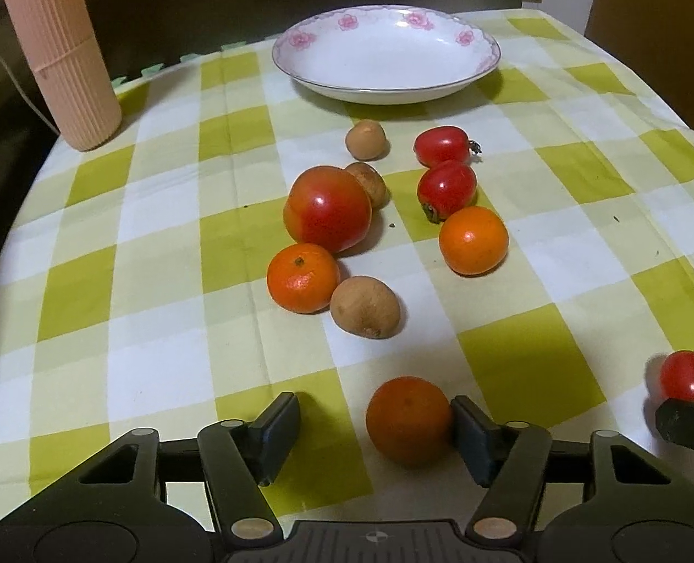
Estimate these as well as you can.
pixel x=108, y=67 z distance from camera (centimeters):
35
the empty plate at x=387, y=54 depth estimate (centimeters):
33
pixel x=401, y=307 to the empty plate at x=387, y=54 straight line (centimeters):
25
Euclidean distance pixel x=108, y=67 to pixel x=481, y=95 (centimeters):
39
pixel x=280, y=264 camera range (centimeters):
18
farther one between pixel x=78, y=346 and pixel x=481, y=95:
pixel x=481, y=95
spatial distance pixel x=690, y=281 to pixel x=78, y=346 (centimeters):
35
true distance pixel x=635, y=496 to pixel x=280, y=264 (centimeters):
16
